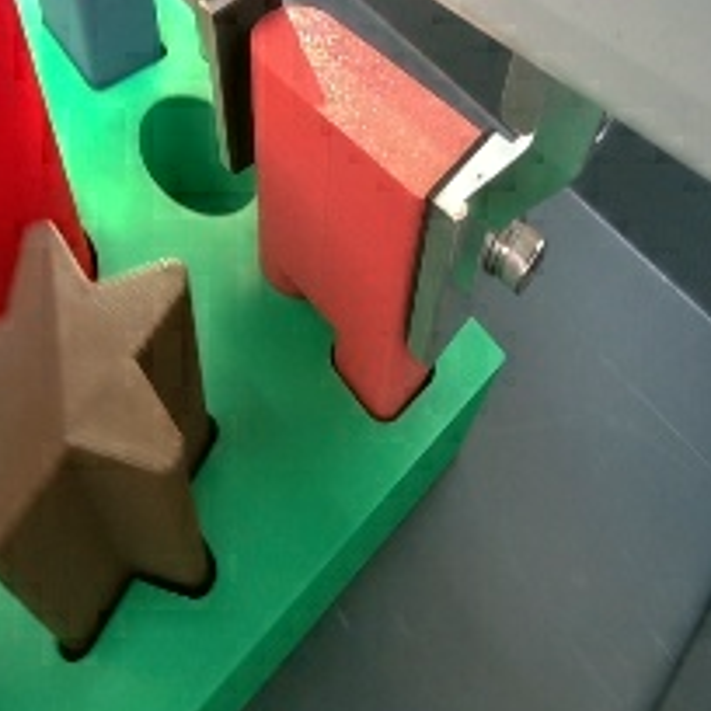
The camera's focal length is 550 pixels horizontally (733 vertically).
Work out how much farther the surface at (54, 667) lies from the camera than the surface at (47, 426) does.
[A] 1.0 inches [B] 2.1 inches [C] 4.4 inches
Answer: [A] 1.0 inches
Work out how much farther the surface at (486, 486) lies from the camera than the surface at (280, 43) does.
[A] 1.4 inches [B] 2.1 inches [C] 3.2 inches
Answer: [C] 3.2 inches
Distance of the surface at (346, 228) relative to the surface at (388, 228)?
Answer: 0.6 inches
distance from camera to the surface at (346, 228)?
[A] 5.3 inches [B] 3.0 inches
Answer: [A] 5.3 inches
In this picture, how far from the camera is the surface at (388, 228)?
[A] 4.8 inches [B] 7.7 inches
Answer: [A] 4.8 inches
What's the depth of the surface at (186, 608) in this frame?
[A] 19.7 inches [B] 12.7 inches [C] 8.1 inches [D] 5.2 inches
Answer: [D] 5.2 inches
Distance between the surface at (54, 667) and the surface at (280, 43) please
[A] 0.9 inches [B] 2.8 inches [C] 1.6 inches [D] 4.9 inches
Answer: [D] 4.9 inches
